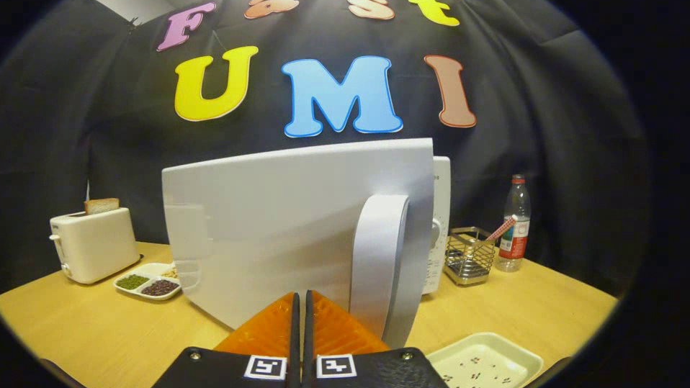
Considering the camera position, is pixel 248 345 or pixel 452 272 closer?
pixel 248 345

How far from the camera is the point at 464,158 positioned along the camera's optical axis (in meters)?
0.650

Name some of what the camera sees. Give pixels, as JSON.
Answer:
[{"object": "pale wooden tabletop", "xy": [76, 335]}, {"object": "shallow white rectangular tray", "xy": [487, 368]}, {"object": "broad curved vertical handle", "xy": [379, 256]}]

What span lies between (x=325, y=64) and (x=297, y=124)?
0.251 m

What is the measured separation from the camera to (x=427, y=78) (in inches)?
25.16

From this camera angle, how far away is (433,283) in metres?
0.323

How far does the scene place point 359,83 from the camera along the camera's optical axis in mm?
630

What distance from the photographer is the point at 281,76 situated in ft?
2.026

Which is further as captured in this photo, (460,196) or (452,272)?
(460,196)

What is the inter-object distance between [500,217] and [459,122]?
367 millimetres

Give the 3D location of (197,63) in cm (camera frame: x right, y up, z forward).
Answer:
(-48.5, 53.9, 58.2)

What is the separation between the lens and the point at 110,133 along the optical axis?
0.523m

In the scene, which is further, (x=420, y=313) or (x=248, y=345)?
(x=420, y=313)

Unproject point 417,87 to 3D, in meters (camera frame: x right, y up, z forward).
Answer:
(0.237, 0.374, 0.639)

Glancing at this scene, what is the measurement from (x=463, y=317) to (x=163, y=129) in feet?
3.072

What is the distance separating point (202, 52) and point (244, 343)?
955 mm

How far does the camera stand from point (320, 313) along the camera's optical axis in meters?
0.112

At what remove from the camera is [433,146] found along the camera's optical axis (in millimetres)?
667
